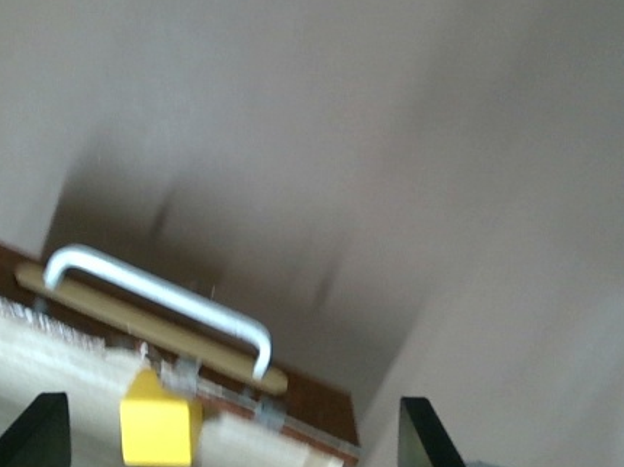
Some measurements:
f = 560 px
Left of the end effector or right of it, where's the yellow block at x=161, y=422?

left

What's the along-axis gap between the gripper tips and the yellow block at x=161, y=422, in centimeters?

21.8 centimeters forward.

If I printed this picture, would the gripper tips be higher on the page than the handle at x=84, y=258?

No.

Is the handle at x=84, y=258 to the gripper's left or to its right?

Left, I think.

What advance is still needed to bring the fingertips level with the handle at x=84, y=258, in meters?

The handle at x=84, y=258: 0.233 meters.

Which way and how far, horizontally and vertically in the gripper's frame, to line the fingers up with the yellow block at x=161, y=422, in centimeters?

It's 6.8 centimeters left and 11.8 centimeters down in the gripper's frame.

